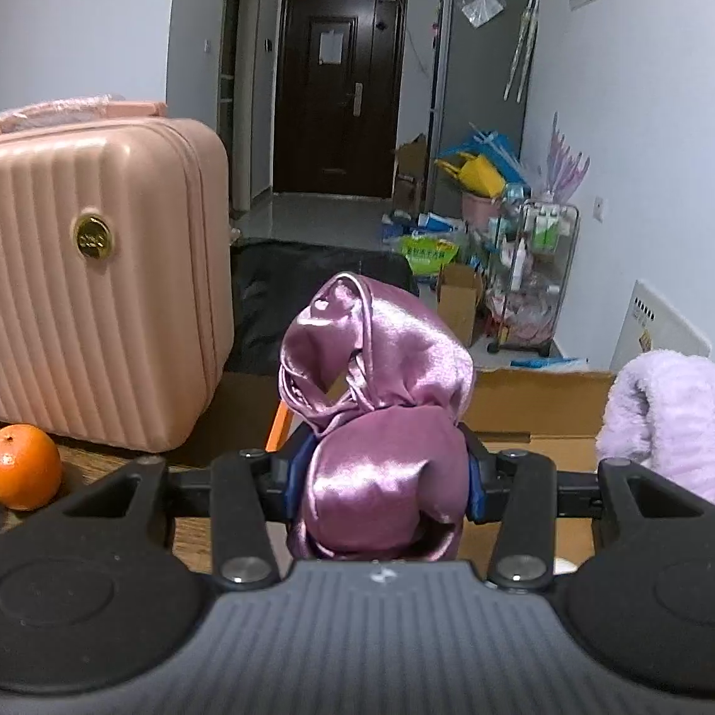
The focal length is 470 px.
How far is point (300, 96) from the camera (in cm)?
415.8
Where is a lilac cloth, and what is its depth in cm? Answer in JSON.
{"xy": [676, 417], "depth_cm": 15.8}
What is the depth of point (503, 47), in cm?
240.8
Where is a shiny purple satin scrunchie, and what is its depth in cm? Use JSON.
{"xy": [386, 491], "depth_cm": 9.8}
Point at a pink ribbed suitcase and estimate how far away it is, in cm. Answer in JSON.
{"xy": [63, 261], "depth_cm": 24.0}
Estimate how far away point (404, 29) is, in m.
3.862
